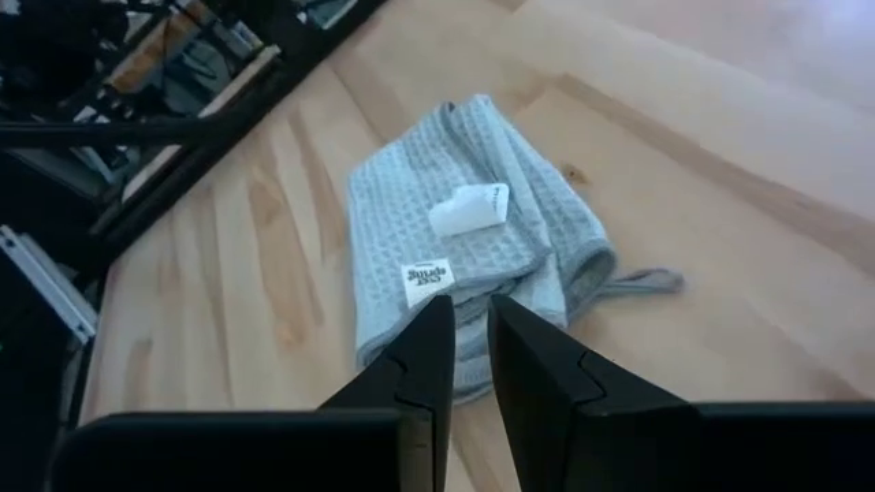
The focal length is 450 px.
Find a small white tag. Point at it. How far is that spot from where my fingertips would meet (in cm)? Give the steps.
Where the fingertips would meet: pixel (478, 320), depth ~ 10.9 cm
Small white tag: pixel (427, 275), depth ~ 21.4 cm
Forward = object depth - fingertip depth = 21.4 - 10.9 = 10.5 cm
Right of the fingertips ~ -1.4 cm
Down from the fingertips ~ -0.4 cm
Distance = sqrt(forward**2 + right**2 + down**2) = sqrt(10.5**2 + (-1.4)**2 + (-0.4)**2) = 10.6 cm
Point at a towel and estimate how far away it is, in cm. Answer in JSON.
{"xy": [539, 258], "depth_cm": 19.4}
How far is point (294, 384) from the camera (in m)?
0.273
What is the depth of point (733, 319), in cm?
16.6
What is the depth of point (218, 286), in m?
0.383
